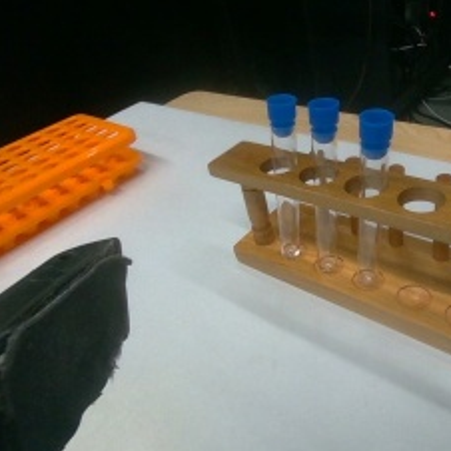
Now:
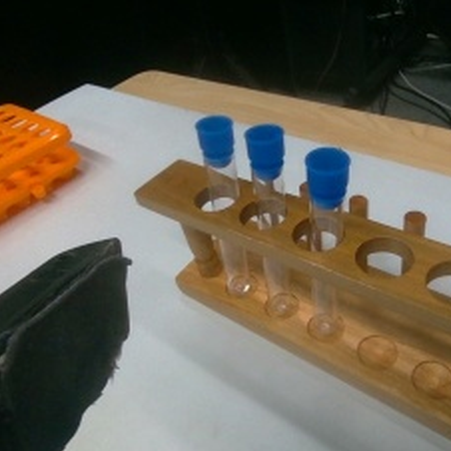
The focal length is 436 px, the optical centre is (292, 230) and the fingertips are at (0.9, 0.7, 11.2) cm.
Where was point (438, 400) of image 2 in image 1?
out of view
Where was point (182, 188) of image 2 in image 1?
[248, 159]
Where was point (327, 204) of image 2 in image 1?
[375, 154]
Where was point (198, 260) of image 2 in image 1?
[255, 229]
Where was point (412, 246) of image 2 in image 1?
[443, 191]
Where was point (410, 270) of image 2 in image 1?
[443, 206]
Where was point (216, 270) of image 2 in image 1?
[270, 238]
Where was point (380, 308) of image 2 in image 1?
[414, 264]
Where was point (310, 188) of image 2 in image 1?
[361, 140]
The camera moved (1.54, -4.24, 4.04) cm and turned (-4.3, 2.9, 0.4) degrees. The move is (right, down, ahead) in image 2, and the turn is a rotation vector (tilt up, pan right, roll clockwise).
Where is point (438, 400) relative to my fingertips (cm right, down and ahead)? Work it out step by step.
In image 1: out of view, so can't triangulate
Depth by eye: about 19.9 cm
Right of the camera = (x - centre x) * depth / focal length = (438 - 292) * 19.9 / 436 = 6.7 cm
Down from the camera = (y - centre y) * depth / focal length = (400 - 230) * 19.9 / 436 = 7.8 cm
Offset = (right, down, depth) - fingertips = (6.7, 7.8, 19.9) - (0.9, 0.7, 11.2) = (5.8, 7.1, 8.7) cm
Between the fingers? no
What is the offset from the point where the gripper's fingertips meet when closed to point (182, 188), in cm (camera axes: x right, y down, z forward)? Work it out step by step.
In image 1: (248, 159)
Lens distortion: small
Corrected for the turn = (248, 159) rotated by (4.3, -2.9, -0.4) degrees = (224, 125)
Parallax in y = 125 - 188 = -63 px
Pixels from centre = 125 - 230 = -105 px
Depth = (focal length * move down - pixels from centre * move ahead) / parallax = (436 * (-4.24) - (-105) * 4.04) / (-63) = (-1848.64 - (-424.2)) / (-63) = -1424.44 / (-63) = 22.6 cm
Right of the camera = (x - centre x) * depth / focal length = (182 - 292) * 22.6 / 436 = -5.7 cm
Down from the camera = (y - centre y) * depth / focal length = (188 - 230) * 22.6 / 436 = -2.2 cm
Offset = (right, down, depth) - fingertips = (-5.7, -2.2, 22.6) - (0.9, 0.7, 11.2) = (-6.6, -2.9, 11.4) cm
Between the fingers? no
